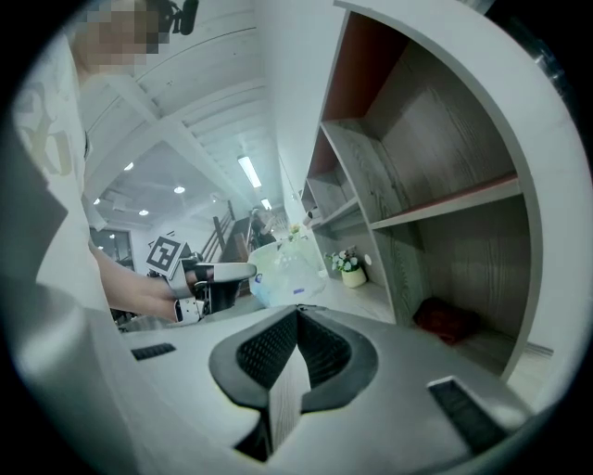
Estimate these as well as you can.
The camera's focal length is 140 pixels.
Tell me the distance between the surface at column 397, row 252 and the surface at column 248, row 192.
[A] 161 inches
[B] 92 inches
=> A
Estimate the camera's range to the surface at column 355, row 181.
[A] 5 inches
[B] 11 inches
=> B
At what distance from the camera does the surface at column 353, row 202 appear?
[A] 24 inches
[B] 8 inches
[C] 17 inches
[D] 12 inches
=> D
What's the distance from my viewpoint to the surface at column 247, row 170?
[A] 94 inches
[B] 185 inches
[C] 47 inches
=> A
